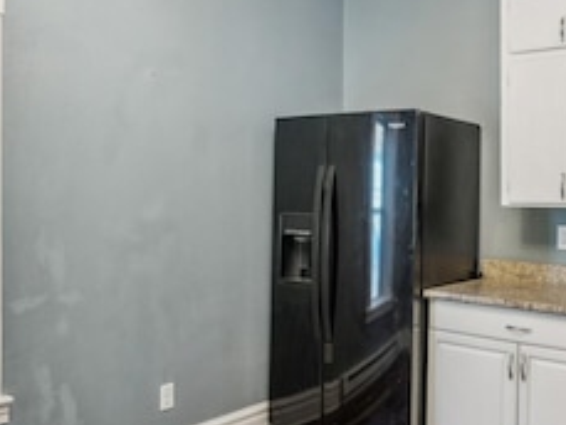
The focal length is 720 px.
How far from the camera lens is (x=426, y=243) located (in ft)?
11.2

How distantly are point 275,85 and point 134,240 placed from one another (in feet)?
4.11

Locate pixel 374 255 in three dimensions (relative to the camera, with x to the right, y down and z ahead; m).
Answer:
(0.45, 0.21, 3.46)

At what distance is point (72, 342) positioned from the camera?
10.2 ft

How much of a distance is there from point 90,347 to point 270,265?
114cm

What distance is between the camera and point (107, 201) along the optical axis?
3233 millimetres

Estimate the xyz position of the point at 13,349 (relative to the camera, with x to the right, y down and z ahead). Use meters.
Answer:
(-1.04, 0.53, 2.93)

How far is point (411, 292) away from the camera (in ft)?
11.0

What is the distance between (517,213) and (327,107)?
1340 mm

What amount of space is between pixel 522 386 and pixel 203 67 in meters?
2.14

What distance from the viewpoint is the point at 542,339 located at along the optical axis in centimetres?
302

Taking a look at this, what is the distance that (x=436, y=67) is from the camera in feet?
13.4

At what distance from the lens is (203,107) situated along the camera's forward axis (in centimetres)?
363

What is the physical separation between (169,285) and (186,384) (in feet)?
1.65

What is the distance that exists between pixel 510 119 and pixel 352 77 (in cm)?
129

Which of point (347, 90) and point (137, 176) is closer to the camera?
point (137, 176)

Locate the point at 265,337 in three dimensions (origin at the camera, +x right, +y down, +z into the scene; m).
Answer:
(-0.08, 0.68, 3.99)

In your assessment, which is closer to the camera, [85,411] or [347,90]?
[85,411]

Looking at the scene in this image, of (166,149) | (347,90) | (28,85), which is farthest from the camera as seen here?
(347,90)

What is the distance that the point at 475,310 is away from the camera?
3.26m

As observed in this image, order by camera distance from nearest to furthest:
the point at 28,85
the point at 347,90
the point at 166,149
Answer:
the point at 28,85 < the point at 166,149 < the point at 347,90

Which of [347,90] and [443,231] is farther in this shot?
[347,90]

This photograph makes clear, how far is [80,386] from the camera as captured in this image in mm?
3149
